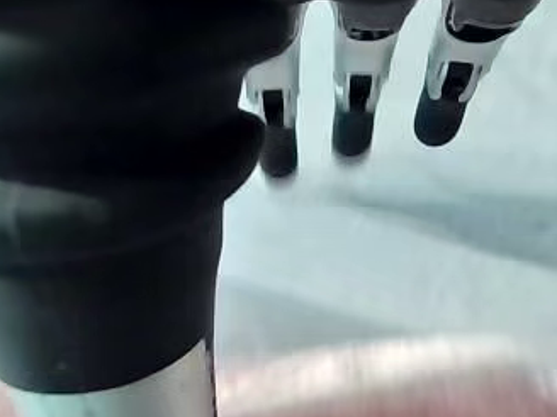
Which one's nearer, the spot at pixel [19, 50] or the spot at pixel [199, 350]?
A: the spot at pixel [199, 350]
B: the spot at pixel [19, 50]
=> B
Distance of the spot at pixel [175, 346] from the lens?
A: 6 cm
B: 9 cm
=> A
the depth at the spot at pixel [80, 104]?
A: 5 cm
B: 3 cm
=> A
How far away does the spot at pixel [43, 77] sit from the point where this was shot?
A: 2 cm
B: 8 cm
C: 4 cm
D: 1 cm
=> C
